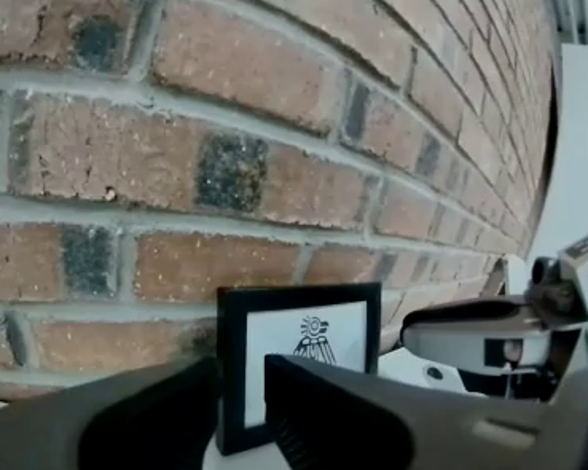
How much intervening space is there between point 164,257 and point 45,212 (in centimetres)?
6.5

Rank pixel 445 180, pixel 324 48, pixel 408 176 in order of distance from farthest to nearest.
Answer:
pixel 445 180
pixel 408 176
pixel 324 48

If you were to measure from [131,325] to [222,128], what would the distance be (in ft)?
0.411

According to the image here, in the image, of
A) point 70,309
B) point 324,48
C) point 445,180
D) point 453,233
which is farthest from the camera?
point 453,233

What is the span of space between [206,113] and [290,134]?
0.050 m

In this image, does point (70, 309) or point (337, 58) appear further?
point (337, 58)

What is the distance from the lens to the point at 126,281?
4.25 inches

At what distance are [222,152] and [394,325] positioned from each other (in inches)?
12.45

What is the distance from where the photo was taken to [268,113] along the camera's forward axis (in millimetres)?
124

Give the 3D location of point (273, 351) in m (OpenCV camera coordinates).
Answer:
(-0.012, 0.078, 0.151)

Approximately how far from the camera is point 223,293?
0.135 m

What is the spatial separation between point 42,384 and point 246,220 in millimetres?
180

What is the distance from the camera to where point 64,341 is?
94 millimetres

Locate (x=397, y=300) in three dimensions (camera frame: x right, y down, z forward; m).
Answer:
(0.130, 0.079, 0.292)

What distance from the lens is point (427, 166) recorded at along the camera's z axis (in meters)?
0.232

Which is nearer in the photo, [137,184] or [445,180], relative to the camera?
[137,184]

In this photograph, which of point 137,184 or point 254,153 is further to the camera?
point 254,153

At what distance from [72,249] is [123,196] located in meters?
0.038

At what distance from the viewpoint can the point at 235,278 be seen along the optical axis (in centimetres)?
14.7

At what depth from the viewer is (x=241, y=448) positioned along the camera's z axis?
128 mm

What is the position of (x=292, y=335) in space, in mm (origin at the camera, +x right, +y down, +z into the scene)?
(1, 70, 161)

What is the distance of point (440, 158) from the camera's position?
243 millimetres

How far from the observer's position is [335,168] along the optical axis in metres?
0.163
